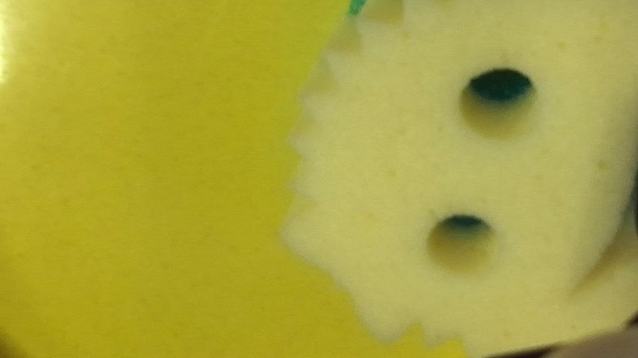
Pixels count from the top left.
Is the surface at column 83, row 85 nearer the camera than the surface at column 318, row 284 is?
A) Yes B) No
A
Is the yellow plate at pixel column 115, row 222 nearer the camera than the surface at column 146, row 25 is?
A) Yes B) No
B
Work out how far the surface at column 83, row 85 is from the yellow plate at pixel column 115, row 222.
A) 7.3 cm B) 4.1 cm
B
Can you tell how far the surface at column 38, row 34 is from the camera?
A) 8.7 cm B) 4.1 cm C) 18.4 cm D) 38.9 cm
C
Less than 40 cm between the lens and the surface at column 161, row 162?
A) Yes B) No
A
